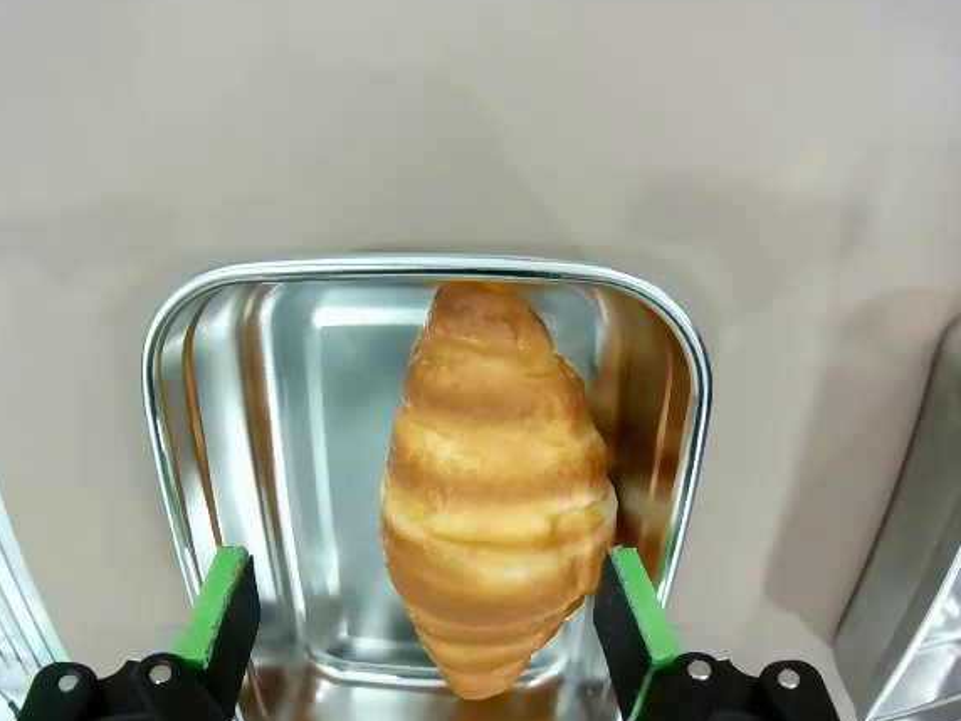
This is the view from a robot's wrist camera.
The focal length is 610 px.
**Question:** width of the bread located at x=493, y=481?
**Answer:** 6.4 centimeters

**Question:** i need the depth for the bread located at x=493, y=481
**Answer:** 14.9 centimeters

